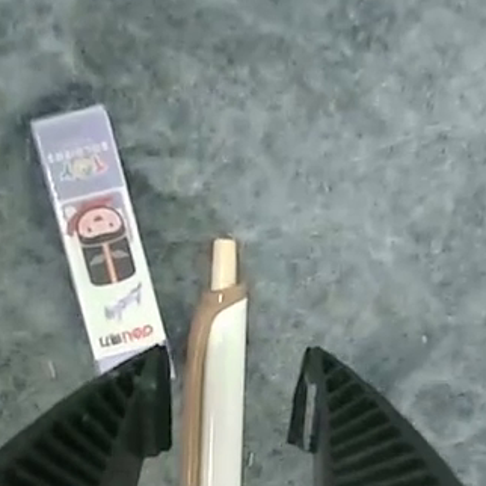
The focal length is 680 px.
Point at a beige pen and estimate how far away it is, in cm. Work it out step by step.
Location: (218, 335)
Opposite edges: (182, 430), (241, 431)
Size in pixels = sqrt((241 - 182)^2 + (431 - 430)^2) = 59 px
Real size: about 1.4 cm
Distance from the camera = focal length * real size / size in pixels = 680 * 1.4 / 59 = 16.1 cm
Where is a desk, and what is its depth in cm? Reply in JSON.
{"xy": [480, 126], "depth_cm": 16.8}
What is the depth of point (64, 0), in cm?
15.2
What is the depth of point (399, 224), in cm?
16.7
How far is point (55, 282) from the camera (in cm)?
15.5
